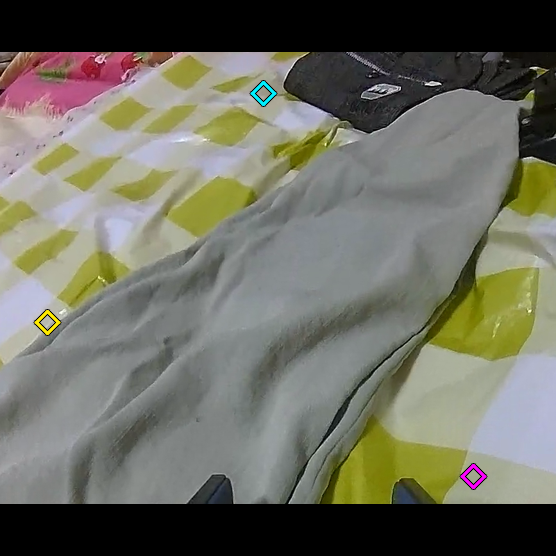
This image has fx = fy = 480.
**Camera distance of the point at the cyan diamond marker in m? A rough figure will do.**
0.54

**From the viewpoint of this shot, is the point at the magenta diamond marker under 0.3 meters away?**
Yes

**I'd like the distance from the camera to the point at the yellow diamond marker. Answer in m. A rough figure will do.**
0.29

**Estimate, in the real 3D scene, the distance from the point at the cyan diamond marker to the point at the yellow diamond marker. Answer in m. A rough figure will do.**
0.38

